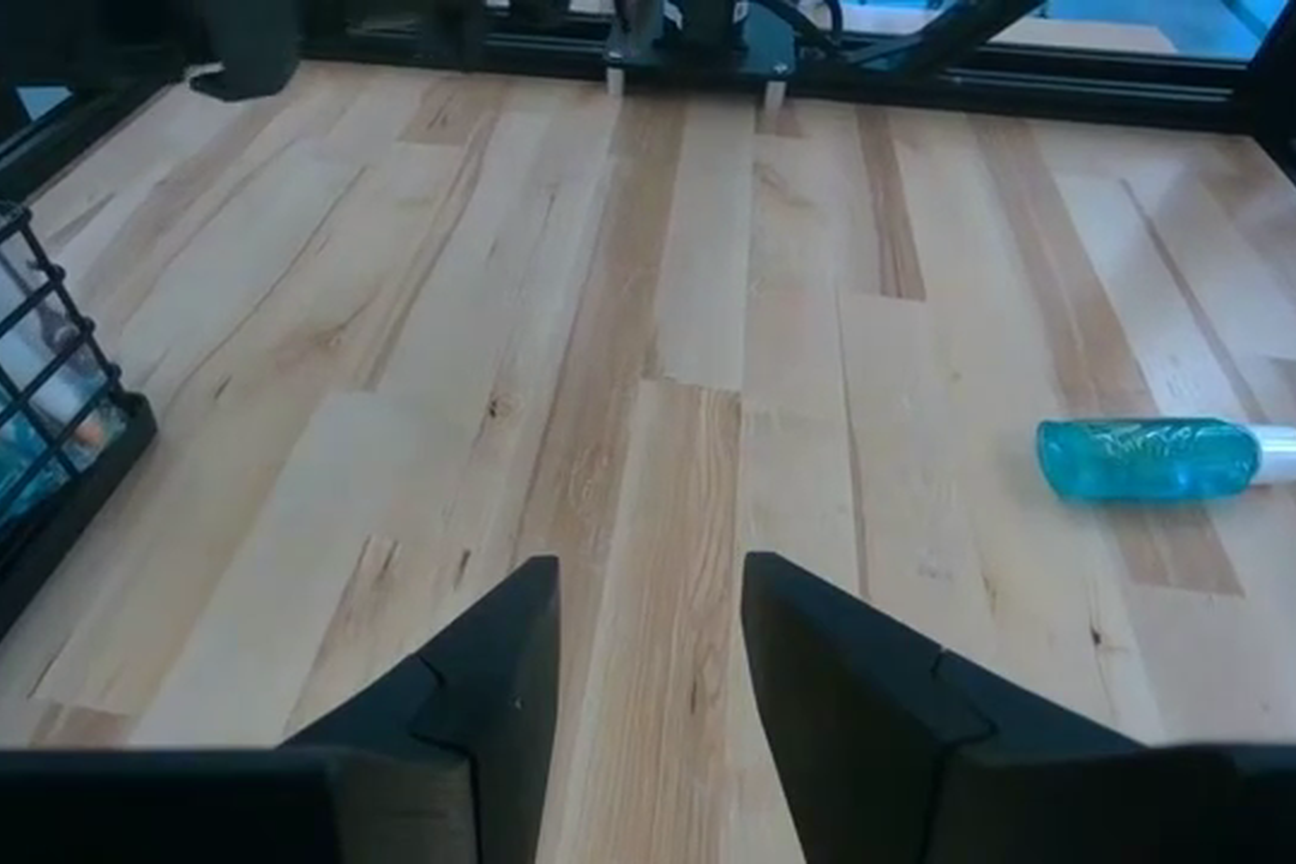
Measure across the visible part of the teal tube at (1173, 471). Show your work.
True size ~ 3.2 cm
Edges: (1173, 418), (1173, 502)
Size in the image = 502 - 418 = 84 px
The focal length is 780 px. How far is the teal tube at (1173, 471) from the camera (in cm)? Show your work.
Depth = focal length * true size / size in the image = 780 * 3.2 / 84 = 29.7 cm
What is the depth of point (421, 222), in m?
0.424
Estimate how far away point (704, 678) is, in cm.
24.8
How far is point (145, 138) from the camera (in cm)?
48.5
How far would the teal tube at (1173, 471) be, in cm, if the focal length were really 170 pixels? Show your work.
Depth = focal length * true size / size in the image = 170 * 3.2 / 84 = 6.5 cm
